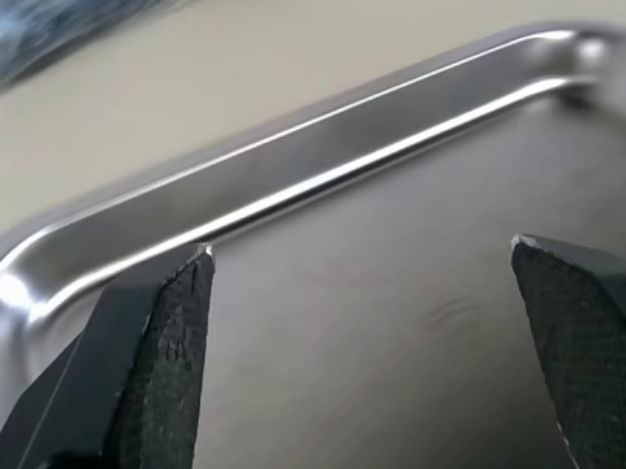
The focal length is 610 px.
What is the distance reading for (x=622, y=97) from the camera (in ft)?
0.88

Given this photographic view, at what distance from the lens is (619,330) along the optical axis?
70 mm

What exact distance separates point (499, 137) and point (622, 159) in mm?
50

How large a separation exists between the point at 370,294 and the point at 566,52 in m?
0.16

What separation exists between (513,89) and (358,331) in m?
0.15

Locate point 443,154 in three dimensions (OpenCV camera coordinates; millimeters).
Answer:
(57, -35, 266)

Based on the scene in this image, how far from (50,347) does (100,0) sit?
0.930 feet

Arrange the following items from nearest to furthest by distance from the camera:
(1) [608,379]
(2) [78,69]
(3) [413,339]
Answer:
(1) [608,379], (3) [413,339], (2) [78,69]

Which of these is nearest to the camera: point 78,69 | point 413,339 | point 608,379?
point 608,379

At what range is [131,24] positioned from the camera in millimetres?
424

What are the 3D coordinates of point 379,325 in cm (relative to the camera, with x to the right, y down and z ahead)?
(2.2, 3.0, 20.6)

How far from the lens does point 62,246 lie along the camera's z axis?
0.757ft

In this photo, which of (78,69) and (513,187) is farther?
(78,69)

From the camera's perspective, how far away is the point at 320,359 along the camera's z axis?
0.655 feet

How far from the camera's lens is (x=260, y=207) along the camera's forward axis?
0.26 metres

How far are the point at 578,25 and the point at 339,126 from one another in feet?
0.41

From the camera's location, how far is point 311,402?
0.19m

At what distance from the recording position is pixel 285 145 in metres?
0.26

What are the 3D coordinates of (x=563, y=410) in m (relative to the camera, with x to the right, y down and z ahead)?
(0.035, 0.025, 0.087)

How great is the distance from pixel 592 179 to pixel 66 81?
30.8 centimetres

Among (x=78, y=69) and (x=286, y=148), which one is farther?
(x=78, y=69)

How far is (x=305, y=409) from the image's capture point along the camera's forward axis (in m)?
0.19

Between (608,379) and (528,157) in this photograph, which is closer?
(608,379)
